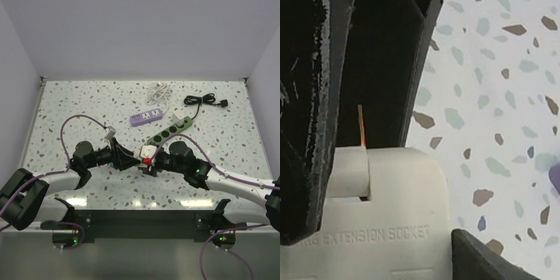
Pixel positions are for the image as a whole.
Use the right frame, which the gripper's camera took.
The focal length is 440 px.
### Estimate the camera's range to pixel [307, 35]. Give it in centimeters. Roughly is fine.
10 cm

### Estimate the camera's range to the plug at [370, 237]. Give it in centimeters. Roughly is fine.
13 cm

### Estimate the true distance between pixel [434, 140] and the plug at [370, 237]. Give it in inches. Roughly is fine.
8 in

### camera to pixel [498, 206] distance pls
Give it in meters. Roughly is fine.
0.35 m

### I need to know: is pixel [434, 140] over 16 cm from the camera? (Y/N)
Y

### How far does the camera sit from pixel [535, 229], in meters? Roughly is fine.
0.36 m

